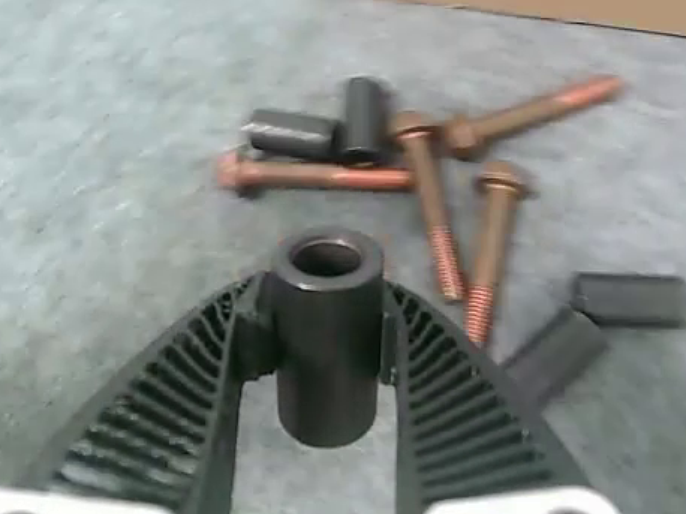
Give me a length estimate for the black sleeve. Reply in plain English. A ruler laid along the black sleeve would read about 4.3cm.
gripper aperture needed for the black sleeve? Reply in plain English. The breadth of the black sleeve is about 1.9cm.
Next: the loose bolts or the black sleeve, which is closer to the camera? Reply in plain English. In the depth comparison of the loose bolts and the black sleeve, the closer one is the black sleeve.
